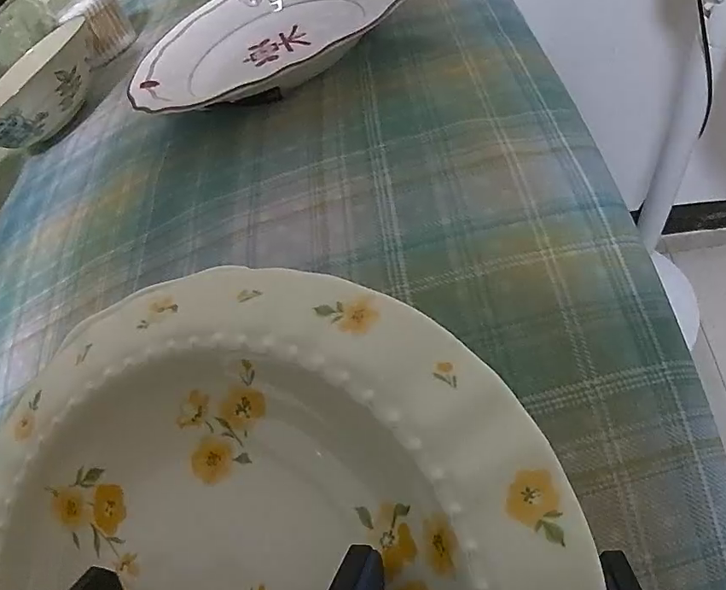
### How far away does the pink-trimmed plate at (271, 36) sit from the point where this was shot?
approx. 31.6 cm

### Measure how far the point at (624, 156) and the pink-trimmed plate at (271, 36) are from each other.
approx. 67.1 cm

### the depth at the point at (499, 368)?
approx. 15.5 cm

